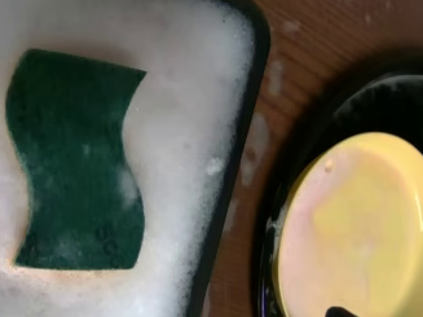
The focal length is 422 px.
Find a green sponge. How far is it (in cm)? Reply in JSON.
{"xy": [75, 160], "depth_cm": 22.3}
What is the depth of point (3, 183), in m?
0.218
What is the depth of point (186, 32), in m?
0.250
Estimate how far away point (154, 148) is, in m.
0.247
